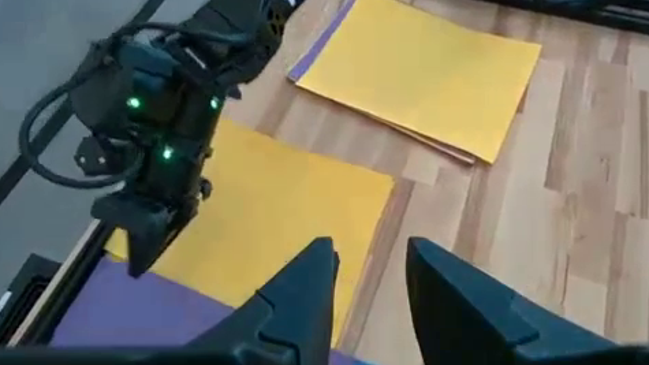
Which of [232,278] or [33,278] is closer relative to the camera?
[232,278]

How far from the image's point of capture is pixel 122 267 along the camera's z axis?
544 mm

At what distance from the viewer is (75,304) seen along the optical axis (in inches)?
20.61

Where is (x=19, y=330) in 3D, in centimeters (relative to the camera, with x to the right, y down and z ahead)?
(-34.8, 16.9, 50.8)

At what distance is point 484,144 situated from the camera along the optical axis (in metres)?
0.60

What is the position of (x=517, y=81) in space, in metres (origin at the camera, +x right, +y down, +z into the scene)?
(0.290, -0.152, 0.657)

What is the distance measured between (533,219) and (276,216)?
32.4 centimetres

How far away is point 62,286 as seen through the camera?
0.53 m

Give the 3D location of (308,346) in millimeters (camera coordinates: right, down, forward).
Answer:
(-2, 24, 64)

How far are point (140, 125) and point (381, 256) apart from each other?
30.7 cm

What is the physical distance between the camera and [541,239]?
0.53m

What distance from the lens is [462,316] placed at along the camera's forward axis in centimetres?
7.2

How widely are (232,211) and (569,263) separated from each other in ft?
1.37

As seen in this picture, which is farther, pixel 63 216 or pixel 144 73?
pixel 63 216

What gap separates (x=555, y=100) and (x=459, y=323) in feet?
2.18

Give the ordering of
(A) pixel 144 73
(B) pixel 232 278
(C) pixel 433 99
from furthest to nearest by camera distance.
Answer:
(C) pixel 433 99 → (B) pixel 232 278 → (A) pixel 144 73

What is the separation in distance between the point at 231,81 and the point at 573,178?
0.45 meters

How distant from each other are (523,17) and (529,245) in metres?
0.42

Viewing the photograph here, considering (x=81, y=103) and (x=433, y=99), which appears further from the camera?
(x=433, y=99)

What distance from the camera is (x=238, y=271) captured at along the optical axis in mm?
534

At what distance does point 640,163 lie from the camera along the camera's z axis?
1.896ft

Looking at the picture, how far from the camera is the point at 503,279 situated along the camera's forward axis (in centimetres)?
51.2

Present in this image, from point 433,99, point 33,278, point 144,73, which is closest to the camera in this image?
point 144,73
